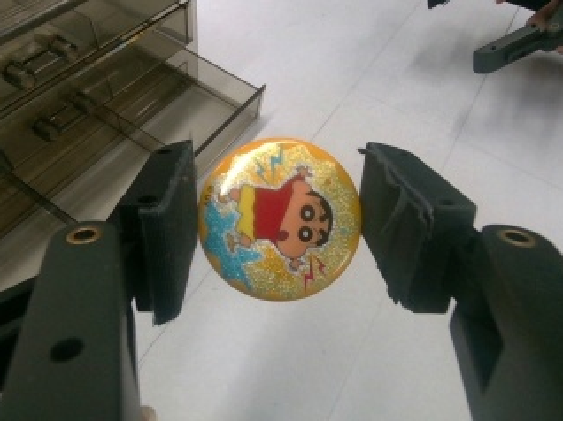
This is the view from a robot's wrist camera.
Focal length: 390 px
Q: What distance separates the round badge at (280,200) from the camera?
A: 93 mm
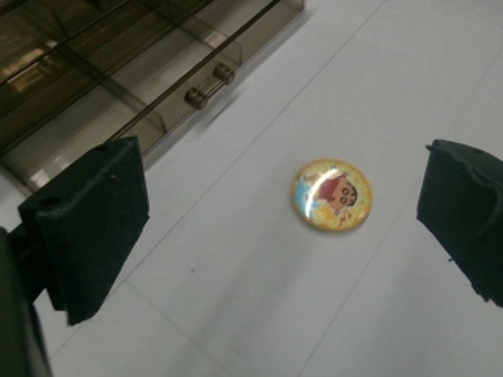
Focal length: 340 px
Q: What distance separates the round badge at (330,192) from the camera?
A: 185 mm
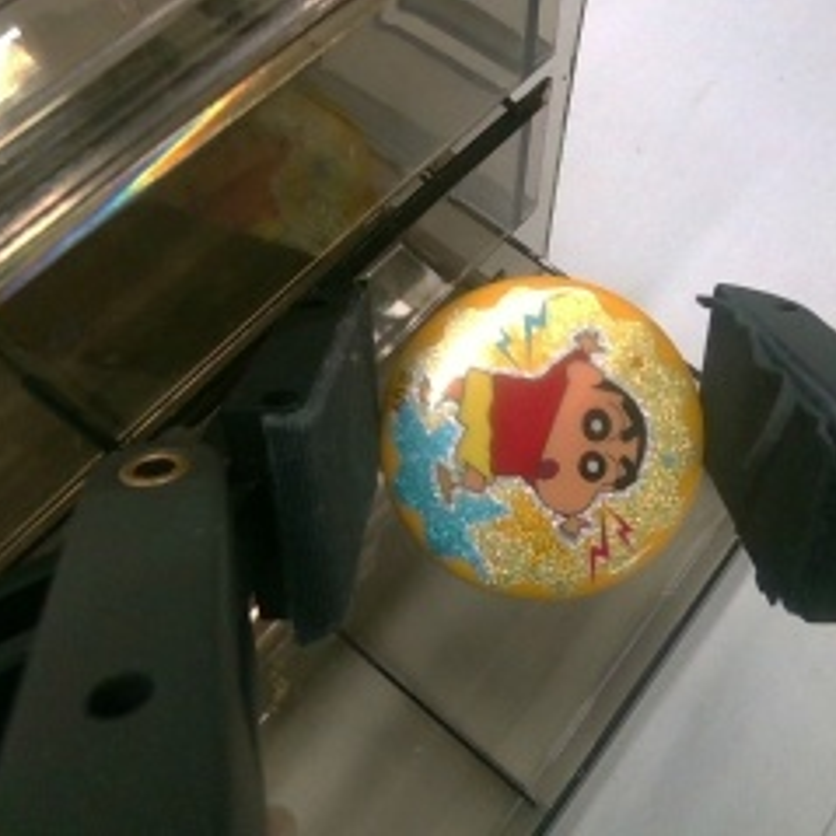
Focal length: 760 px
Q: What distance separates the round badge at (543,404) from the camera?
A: 92 mm
